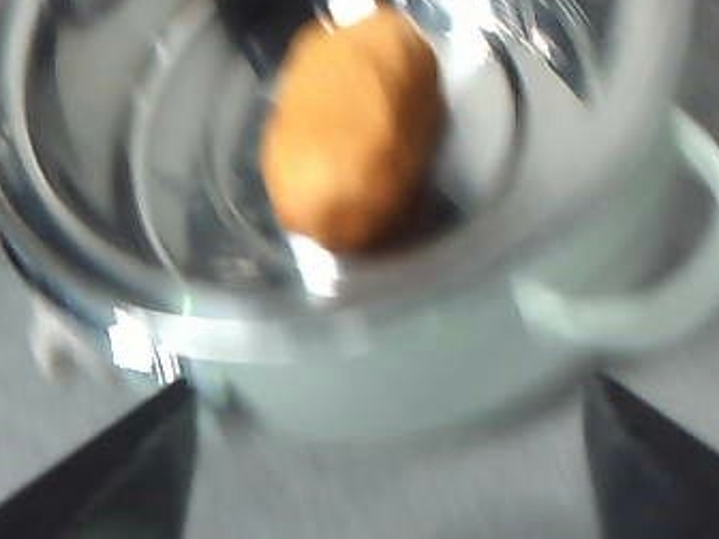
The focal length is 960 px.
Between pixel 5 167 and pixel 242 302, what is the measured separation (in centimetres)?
9.8

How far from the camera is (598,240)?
0.270 metres

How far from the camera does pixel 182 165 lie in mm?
404

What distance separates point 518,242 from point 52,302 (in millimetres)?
144

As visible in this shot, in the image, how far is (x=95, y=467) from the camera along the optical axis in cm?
10.2

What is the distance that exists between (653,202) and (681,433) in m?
0.183

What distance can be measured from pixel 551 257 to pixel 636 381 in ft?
0.431

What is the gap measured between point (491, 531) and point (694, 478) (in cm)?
27.7

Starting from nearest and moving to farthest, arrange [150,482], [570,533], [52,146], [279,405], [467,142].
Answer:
[150,482], [279,405], [52,146], [570,533], [467,142]

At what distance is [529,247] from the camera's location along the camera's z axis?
25.7 cm

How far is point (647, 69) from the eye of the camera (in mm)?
267

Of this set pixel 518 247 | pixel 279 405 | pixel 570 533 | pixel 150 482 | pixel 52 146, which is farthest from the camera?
pixel 570 533

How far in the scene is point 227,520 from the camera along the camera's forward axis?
38.6cm

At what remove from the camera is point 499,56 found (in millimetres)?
392

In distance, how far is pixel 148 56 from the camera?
40.4cm

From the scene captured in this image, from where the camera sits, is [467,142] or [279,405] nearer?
[279,405]

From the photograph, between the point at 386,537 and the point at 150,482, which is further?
the point at 386,537

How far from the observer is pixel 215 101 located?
16.24 inches

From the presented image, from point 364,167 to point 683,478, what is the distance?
0.229m

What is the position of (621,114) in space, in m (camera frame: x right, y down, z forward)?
(0.073, -0.043, 0.266)

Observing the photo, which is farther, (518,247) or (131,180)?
(131,180)

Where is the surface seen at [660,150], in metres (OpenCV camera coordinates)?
(0.086, -0.034, 0.273)

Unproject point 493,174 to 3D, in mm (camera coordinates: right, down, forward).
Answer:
(53, -38, 381)
